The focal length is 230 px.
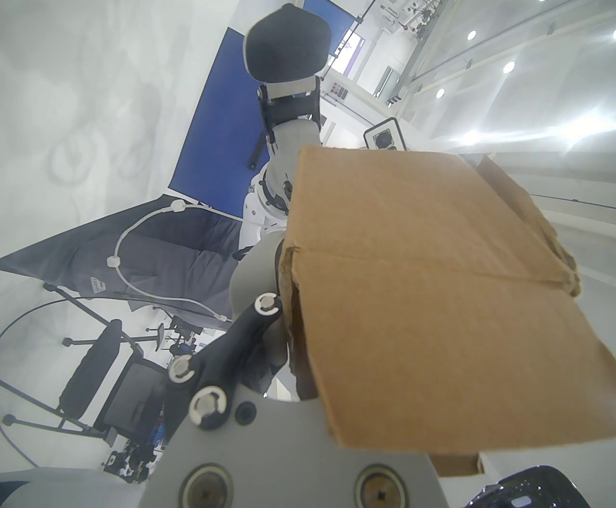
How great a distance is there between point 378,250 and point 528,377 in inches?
2.26

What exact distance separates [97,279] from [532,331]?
76.0 cm

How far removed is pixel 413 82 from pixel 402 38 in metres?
1.186

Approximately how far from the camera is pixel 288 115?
18.5cm

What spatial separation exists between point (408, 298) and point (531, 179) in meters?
6.341

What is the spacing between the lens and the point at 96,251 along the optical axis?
0.555 meters

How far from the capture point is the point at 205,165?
56.2 cm

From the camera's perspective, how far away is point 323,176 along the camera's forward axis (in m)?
0.111

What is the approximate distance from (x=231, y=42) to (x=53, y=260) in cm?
65.8

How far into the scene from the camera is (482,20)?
3.919m

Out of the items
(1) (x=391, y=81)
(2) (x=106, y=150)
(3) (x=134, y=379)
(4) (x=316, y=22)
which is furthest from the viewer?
(1) (x=391, y=81)

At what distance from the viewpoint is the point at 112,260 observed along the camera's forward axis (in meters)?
0.556

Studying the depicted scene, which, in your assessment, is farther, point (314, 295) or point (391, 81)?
point (391, 81)

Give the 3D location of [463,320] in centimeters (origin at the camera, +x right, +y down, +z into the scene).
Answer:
(5.1, 2.1, 7.0)

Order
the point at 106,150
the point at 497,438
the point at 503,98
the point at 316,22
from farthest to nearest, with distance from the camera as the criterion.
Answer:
the point at 503,98 > the point at 106,150 > the point at 316,22 > the point at 497,438

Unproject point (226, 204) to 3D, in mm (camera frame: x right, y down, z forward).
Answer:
(-198, -134, 625)

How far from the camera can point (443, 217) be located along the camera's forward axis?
0.320 feet

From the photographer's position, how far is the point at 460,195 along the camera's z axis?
0.350ft

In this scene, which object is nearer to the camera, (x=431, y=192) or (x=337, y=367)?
(x=337, y=367)

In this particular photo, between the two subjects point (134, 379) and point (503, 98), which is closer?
point (134, 379)

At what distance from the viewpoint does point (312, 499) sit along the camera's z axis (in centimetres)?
4.4

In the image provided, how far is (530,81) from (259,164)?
571.1 centimetres

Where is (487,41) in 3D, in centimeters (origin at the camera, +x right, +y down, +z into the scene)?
(362.1, -410.1, 394.4)
